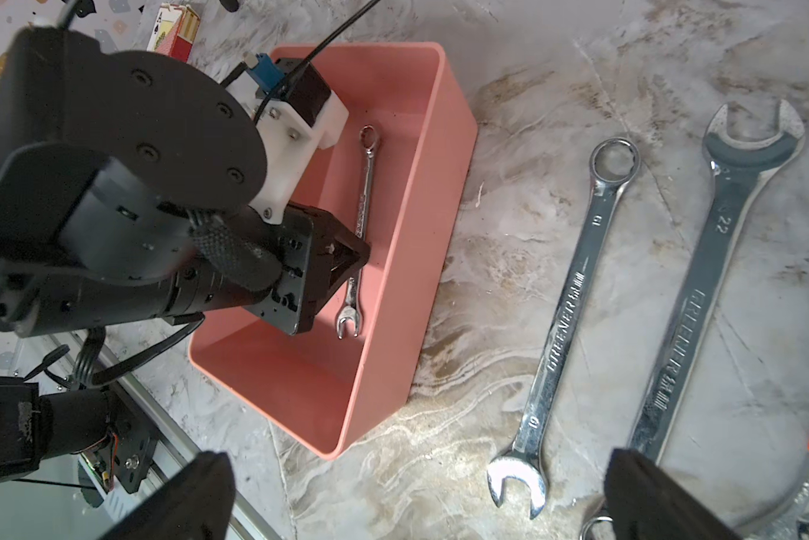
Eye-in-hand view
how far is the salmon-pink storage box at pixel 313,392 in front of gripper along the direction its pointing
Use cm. 15.7cm.
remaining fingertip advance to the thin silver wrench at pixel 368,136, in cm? 28.4cm.
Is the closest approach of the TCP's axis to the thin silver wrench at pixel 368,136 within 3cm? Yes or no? No.
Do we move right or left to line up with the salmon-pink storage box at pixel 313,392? Left.
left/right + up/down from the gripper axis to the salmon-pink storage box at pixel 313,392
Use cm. Left: 8.3cm and down: 13.7cm.
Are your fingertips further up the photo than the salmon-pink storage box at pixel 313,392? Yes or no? No.
